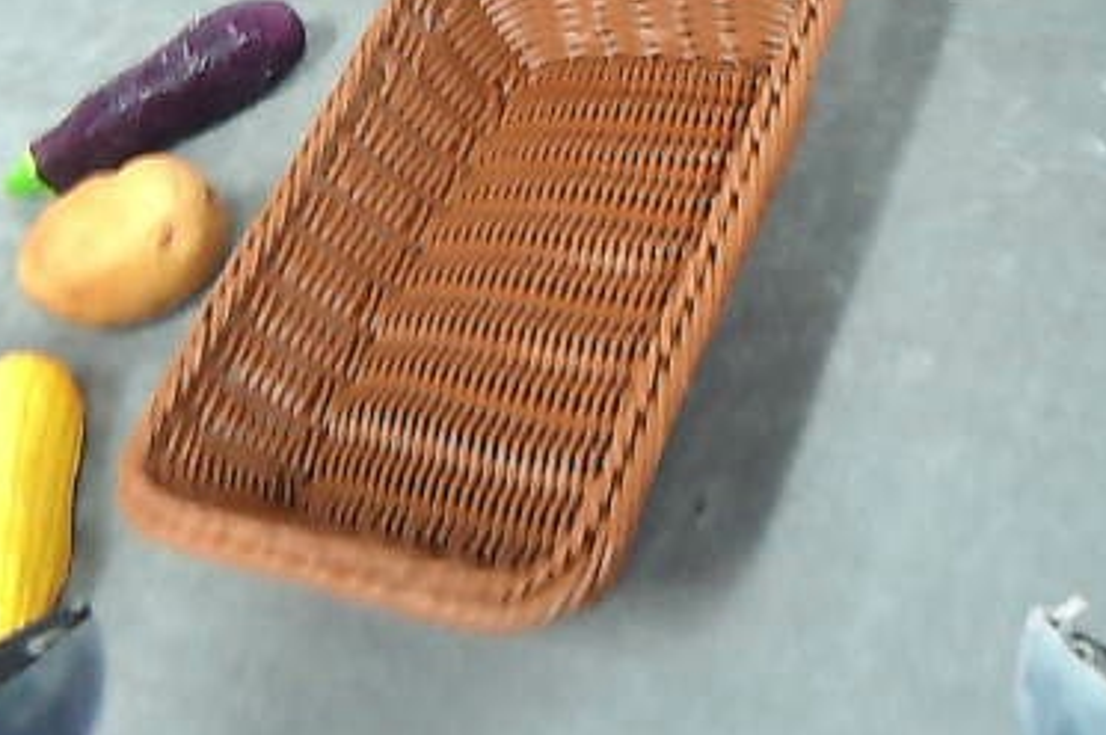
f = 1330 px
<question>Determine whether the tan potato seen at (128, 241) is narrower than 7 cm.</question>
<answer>Nope.</answer>
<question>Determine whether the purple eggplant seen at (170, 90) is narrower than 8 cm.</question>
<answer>Yep.</answer>
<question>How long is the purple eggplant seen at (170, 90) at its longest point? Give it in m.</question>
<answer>About 0.146 m.</answer>
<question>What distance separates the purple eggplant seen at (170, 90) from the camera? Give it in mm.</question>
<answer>About 626 mm.</answer>
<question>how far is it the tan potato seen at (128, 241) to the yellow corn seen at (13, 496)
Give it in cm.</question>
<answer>About 11.3 cm.</answer>
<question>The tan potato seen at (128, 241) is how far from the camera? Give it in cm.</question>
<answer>About 55.1 cm.</answer>
